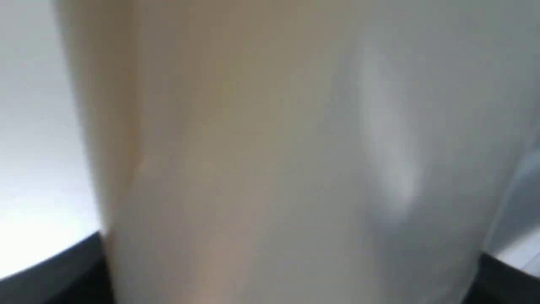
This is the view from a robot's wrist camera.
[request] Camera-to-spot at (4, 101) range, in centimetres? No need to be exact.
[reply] 22 centimeters
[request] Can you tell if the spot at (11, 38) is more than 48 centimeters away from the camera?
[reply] nope
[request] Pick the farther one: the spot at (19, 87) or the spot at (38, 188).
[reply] the spot at (38, 188)
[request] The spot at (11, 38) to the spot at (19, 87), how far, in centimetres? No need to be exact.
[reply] 3 centimeters
